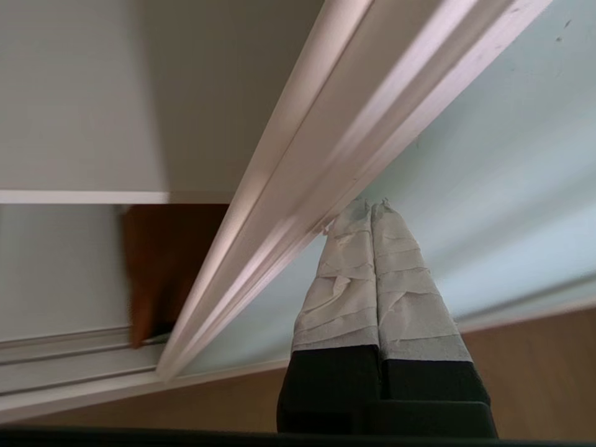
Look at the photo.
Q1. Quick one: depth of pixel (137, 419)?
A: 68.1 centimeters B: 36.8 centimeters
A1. A

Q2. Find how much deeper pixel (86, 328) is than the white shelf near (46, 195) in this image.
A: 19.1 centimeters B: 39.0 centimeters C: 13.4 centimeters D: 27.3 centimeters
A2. B

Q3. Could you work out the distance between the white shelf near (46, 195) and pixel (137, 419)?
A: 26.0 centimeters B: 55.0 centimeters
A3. B

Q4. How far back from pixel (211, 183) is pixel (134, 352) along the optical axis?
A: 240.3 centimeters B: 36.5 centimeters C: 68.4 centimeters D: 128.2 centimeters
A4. B

